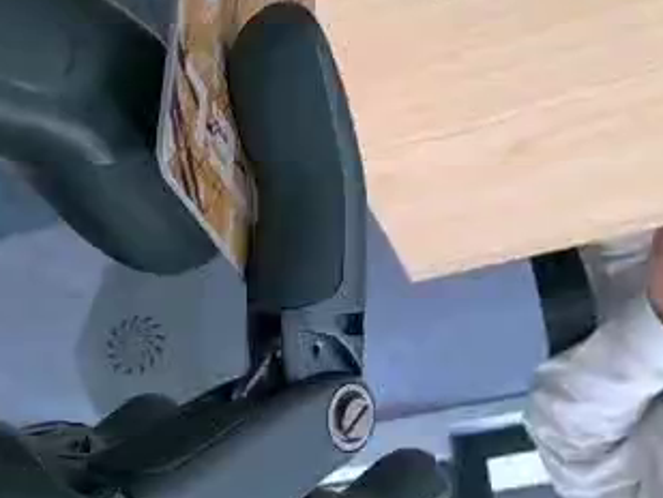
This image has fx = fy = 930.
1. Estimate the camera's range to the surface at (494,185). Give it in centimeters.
It's 57.6 cm away.
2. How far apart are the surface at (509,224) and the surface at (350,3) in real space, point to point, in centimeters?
They're about 25.3 cm apart.
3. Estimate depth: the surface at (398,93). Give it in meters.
The camera is 0.480 m from the surface at (398,93).
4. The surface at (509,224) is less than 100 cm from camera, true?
Yes
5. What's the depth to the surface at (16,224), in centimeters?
It's roughly 210.5 cm from the lens.
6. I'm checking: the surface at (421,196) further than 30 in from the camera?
No
